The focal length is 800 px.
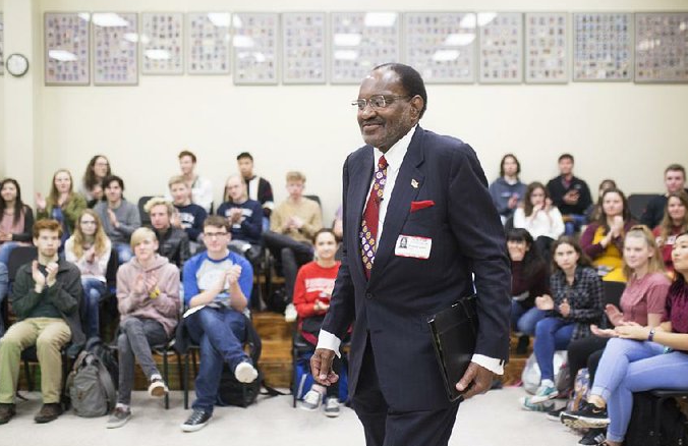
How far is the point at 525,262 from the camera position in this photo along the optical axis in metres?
5.41

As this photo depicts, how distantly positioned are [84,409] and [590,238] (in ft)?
12.5

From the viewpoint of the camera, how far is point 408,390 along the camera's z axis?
196cm

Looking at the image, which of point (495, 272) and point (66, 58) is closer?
point (495, 272)

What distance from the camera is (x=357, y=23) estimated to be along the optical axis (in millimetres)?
7707

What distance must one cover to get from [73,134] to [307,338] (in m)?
4.12

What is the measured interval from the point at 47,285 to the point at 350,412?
2.01 m

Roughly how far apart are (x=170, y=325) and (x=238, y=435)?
3.05 feet

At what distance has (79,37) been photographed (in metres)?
7.78

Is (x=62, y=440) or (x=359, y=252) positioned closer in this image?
(x=359, y=252)

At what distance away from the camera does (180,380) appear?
5.29m

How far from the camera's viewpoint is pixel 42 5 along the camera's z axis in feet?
25.6

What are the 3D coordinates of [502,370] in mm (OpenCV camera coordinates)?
(387, 360, 1943)

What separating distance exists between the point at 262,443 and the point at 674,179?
14.4 ft

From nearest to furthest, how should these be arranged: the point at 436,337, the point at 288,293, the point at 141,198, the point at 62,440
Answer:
the point at 436,337, the point at 62,440, the point at 288,293, the point at 141,198

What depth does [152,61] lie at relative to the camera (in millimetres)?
7800

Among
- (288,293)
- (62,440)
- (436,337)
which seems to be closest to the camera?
(436,337)

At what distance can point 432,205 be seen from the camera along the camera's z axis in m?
1.97

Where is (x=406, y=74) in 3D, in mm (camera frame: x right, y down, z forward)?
(155, -367, 1975)

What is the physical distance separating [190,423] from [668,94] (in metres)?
5.68

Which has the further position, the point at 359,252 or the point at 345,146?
the point at 345,146

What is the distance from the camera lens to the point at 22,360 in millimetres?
5087

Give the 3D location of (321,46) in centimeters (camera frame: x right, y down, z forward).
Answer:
(-22, -171, 773)
